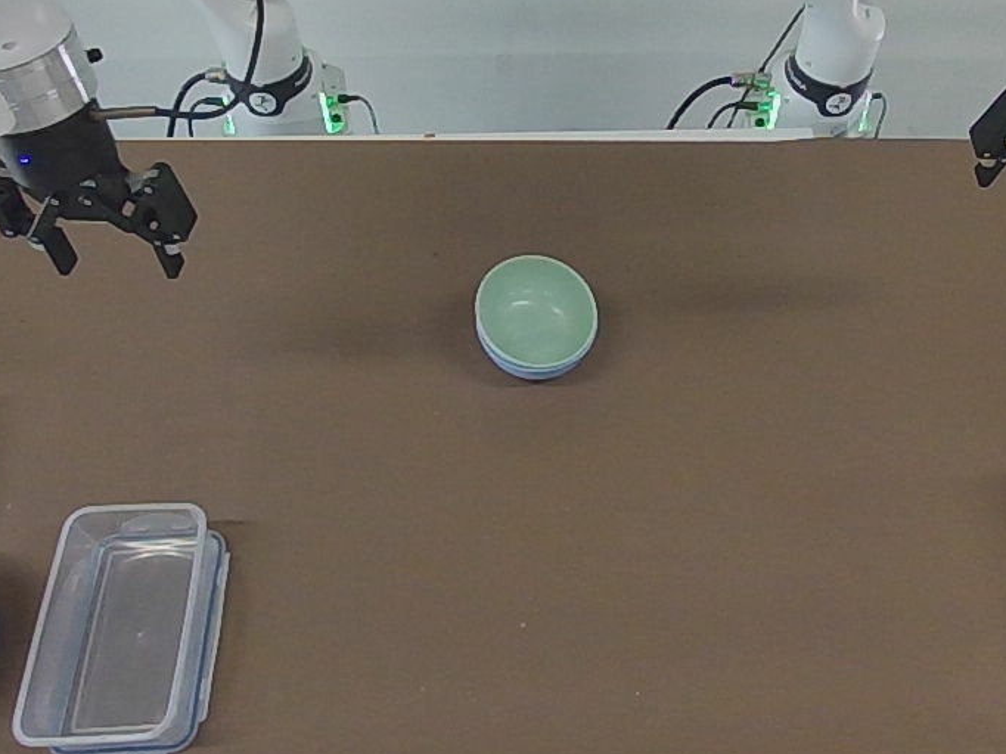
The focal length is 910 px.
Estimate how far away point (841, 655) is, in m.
0.856
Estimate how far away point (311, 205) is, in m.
1.170
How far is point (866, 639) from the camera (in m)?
0.862
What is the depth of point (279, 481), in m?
0.945
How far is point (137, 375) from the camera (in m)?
1.016
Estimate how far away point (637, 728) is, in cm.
81.3
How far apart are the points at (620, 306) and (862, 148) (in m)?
0.438
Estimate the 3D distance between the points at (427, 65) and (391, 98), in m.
0.115
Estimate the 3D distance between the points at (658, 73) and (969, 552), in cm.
130.7
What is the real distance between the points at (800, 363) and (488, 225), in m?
0.421
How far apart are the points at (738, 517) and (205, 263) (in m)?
0.696
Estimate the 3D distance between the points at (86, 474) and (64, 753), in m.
0.274
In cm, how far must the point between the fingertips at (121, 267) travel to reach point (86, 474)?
31.1
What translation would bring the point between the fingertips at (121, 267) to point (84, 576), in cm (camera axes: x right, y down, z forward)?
-8.6, 28.7, 10.7
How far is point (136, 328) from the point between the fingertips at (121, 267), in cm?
32.9
